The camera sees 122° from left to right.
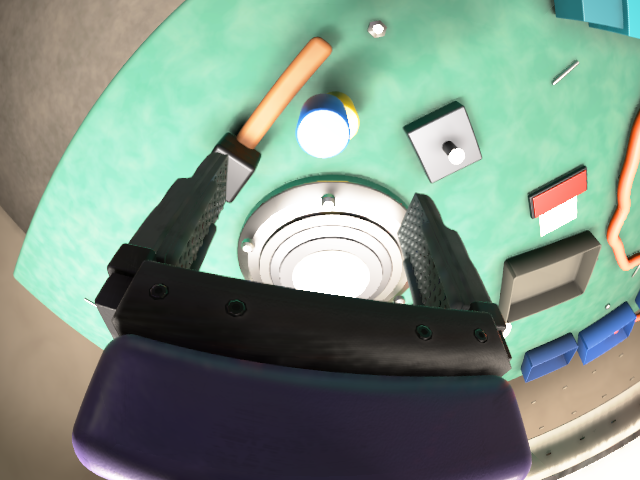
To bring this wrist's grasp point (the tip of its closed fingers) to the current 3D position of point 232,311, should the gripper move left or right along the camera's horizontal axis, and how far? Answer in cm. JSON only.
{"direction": "left", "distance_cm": 1.8}

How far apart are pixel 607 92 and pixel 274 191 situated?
548 mm

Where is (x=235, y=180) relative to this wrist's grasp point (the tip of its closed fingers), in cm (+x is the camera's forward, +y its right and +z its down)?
(16.3, -9.1, -4.2)

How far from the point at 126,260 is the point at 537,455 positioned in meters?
1.493

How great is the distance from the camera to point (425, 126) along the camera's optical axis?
1.046 feet

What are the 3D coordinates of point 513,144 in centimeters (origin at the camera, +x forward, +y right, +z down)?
(35.0, 27.4, -13.5)

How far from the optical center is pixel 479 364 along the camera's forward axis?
2.40 inches

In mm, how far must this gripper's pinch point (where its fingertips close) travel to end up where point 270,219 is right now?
263

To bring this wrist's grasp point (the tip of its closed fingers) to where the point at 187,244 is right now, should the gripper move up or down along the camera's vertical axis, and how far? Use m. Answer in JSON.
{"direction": "down", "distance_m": 0.024}

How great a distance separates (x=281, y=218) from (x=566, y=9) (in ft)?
1.532

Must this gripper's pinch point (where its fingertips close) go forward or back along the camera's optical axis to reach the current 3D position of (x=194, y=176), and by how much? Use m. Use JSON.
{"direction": "back", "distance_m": 0.037}

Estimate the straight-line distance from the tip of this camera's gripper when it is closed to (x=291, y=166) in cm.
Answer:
24.8

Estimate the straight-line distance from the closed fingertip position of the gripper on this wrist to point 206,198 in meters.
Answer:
0.062

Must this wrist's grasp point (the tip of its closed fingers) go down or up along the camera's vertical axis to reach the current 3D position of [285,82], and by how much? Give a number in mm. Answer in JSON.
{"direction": "up", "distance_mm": 139}

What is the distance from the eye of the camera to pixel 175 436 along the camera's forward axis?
0.121ft

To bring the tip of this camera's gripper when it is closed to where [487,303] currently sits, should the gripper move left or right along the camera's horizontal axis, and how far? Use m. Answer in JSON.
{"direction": "right", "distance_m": 0.058}

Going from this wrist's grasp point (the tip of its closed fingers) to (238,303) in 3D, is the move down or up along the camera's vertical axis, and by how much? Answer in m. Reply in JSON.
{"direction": "down", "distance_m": 0.036}

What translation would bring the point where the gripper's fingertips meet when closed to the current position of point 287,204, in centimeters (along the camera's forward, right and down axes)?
(24.1, -4.2, -2.4)

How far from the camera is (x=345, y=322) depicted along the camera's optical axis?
6.4 centimetres

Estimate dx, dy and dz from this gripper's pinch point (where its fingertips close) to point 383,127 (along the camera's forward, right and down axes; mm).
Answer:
(198, 79, -116)
